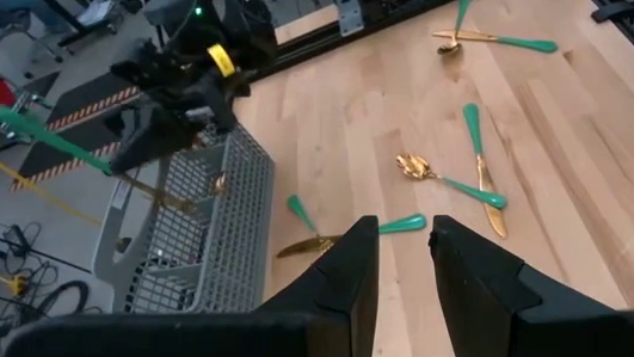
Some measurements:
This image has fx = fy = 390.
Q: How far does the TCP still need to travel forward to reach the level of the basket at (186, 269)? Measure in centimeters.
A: Around 29.1 centimeters.
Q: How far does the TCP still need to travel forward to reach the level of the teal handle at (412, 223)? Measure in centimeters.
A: Around 37.2 centimeters.
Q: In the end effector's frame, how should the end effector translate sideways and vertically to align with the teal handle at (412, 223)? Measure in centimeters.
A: 4.3 centimeters right; 19.1 centimeters down.
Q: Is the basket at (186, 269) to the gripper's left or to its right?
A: Left.
